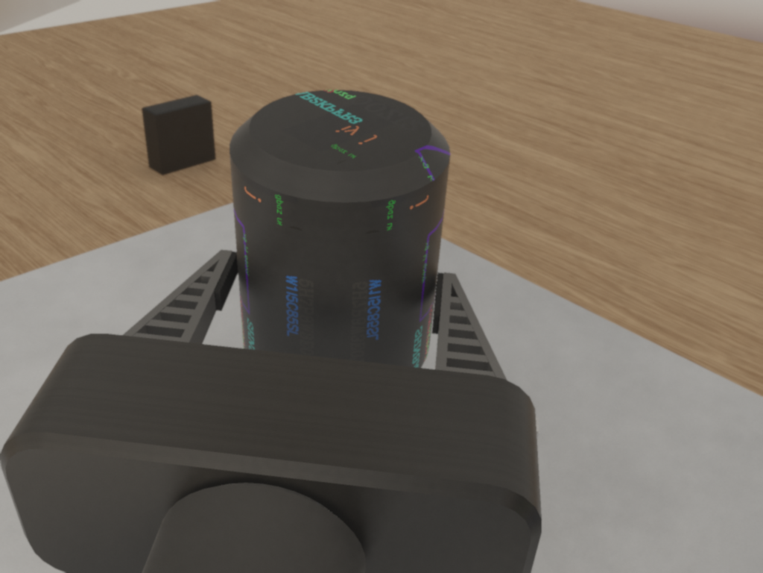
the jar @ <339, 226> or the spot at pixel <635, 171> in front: the jar @ <339, 226>
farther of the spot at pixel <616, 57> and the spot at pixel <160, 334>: the spot at pixel <616, 57>
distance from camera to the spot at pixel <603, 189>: 2.7 m
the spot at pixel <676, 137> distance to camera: 3.1 m
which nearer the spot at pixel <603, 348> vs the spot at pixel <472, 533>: the spot at pixel <472, 533>
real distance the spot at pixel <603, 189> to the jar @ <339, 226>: 2.6 m
